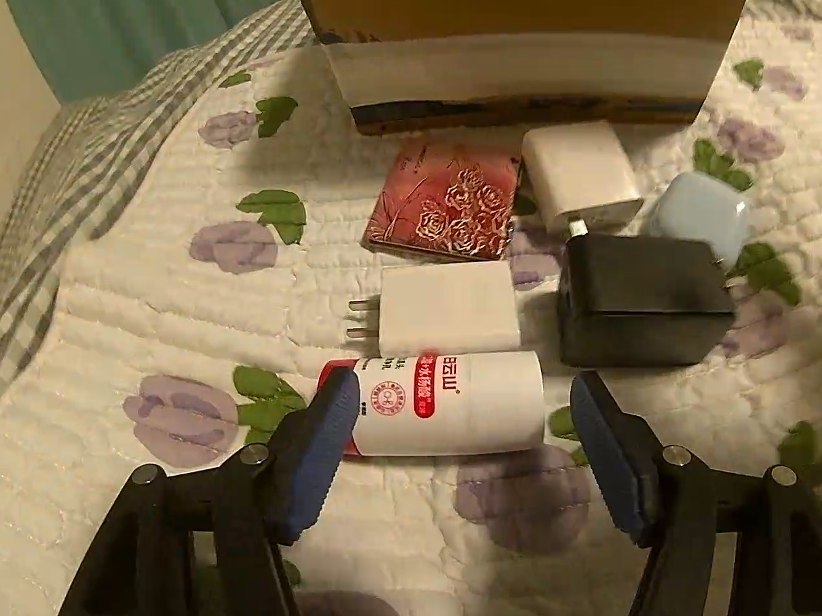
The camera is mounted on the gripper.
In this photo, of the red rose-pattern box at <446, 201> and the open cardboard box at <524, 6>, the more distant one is the red rose-pattern box.
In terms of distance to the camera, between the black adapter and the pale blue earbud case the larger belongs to the pale blue earbud case.
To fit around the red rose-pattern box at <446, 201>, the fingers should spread 6.6 cm.
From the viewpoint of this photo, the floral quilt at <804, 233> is 15.7 cm away.
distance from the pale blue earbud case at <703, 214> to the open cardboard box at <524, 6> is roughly 12.8 cm
